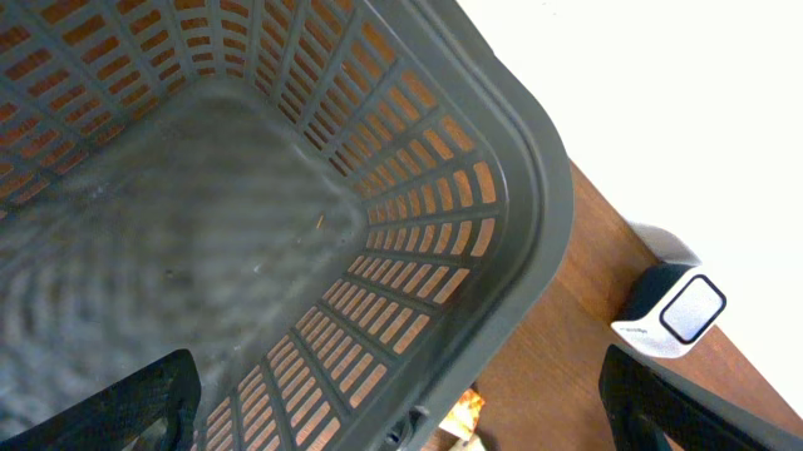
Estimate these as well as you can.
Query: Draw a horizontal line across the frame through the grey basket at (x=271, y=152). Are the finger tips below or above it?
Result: below
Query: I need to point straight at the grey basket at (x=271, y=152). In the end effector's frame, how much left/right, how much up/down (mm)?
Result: left by 134; down by 42
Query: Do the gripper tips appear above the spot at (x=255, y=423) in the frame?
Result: yes
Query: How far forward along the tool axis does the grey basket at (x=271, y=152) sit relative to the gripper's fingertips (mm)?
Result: 335
